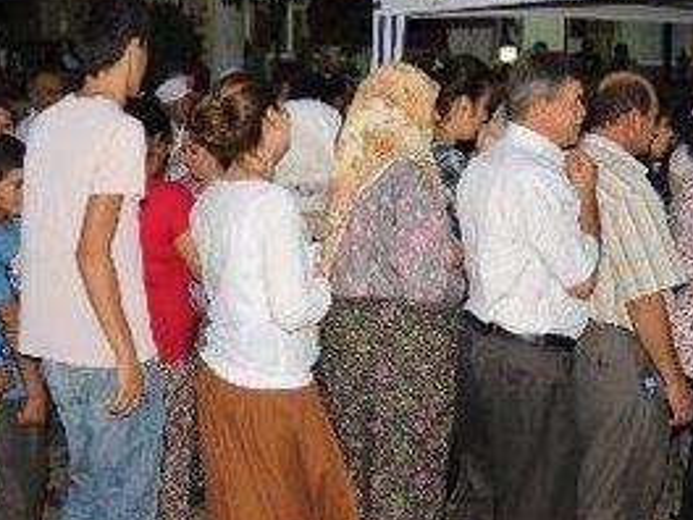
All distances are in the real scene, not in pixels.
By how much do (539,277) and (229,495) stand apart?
1.13 m

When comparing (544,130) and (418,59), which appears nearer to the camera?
(544,130)

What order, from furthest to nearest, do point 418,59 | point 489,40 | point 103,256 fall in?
point 489,40
point 418,59
point 103,256

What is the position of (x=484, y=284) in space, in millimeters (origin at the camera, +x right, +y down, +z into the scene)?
(422, 76, 3727)

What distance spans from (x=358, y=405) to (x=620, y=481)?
0.93 meters

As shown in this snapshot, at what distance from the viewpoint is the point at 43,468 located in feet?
15.2

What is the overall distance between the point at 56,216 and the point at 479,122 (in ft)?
6.05

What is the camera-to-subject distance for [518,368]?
373 cm

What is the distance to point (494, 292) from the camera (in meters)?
3.70

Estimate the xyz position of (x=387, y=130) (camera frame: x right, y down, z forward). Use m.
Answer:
(0.13, -0.42, 3.92)

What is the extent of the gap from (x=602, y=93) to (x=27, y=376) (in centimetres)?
219

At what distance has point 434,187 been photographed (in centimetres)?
388

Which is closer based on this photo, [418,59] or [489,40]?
[418,59]

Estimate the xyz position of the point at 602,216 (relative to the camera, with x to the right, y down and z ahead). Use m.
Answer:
(0.82, -0.14, 3.91)

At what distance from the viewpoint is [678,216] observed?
14.1 feet

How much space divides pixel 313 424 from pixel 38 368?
1172 millimetres

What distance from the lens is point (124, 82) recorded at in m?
3.68

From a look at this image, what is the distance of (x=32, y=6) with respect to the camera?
24081mm

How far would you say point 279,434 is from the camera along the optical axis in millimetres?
3623

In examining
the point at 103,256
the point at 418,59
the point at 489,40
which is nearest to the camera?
the point at 103,256

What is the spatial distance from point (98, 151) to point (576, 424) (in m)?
1.75

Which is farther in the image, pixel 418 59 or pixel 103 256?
pixel 418 59

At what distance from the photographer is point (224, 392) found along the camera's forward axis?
3.64 meters
